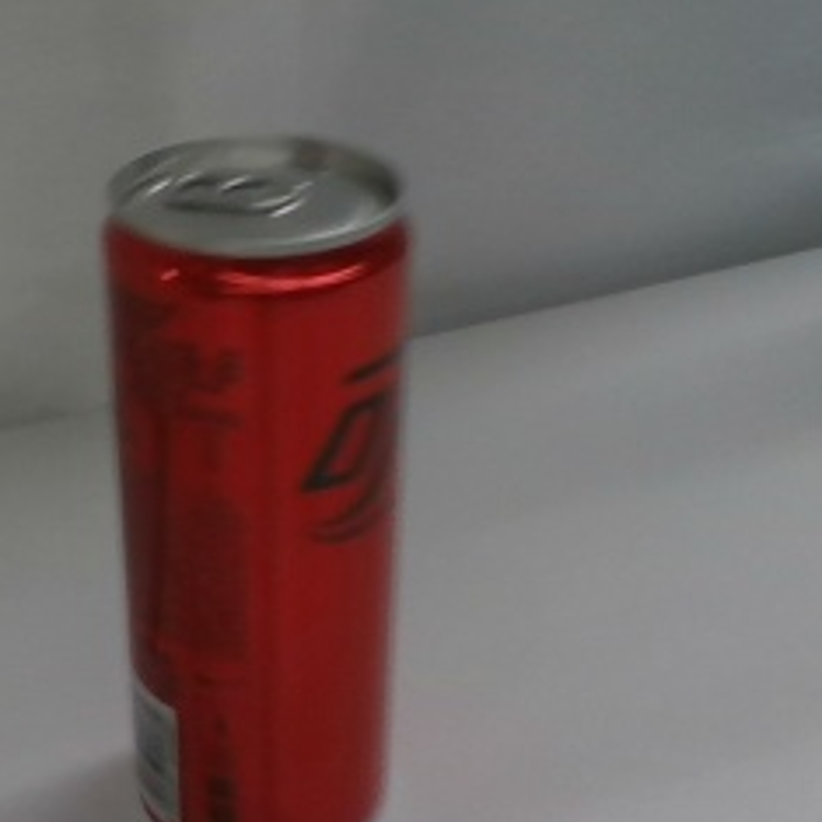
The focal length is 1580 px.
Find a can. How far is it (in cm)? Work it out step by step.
Position in the image: (253, 508)
Endpoints: (124, 501), (397, 501)
Size in pixels = 397 − 124 = 273 px
Physical size ≈ 5.3 cm
Depth = focal length × physical size / size in pixels = 1580 × 5.3 / 273 = 30.7 cm
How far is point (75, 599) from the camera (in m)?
0.430
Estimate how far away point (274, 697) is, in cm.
32.1
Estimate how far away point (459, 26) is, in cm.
50.8
